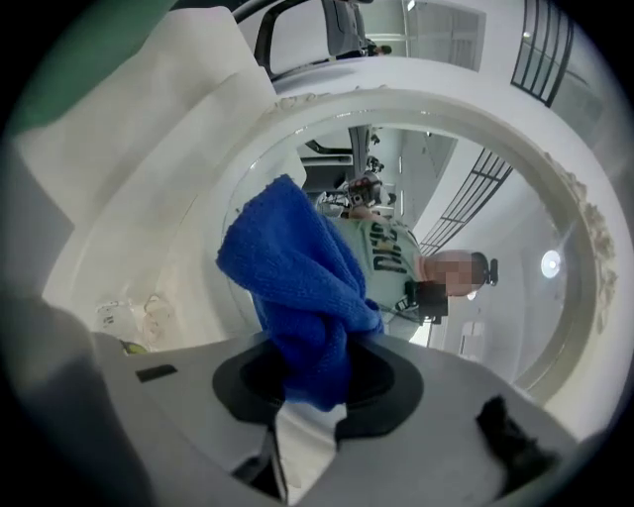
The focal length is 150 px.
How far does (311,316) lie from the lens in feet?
0.246

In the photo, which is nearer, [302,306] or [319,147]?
[302,306]

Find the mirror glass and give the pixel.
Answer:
(476, 218)

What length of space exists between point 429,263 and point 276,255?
26.12 inches

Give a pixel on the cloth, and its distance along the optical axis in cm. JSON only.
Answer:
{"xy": [303, 288], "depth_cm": 7.2}

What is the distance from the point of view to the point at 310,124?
240 millimetres

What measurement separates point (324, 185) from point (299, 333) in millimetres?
1106

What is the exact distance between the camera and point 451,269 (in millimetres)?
463

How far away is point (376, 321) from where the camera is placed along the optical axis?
93mm

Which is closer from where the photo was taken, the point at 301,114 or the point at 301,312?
the point at 301,312

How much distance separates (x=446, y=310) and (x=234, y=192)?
62.5 cm

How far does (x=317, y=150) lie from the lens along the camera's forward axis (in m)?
0.766

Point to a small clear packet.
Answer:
[134,318]

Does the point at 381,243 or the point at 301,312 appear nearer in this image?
the point at 301,312

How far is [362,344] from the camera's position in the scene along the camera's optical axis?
7.5 centimetres

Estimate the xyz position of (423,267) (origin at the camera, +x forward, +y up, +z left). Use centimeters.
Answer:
(54.6, -5.9, -42.9)

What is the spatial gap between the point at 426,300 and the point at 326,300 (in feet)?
1.654

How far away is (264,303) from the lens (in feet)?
0.242

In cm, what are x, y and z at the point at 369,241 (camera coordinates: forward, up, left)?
(55.5, 4.8, -19.3)

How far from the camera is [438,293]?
0.403 metres
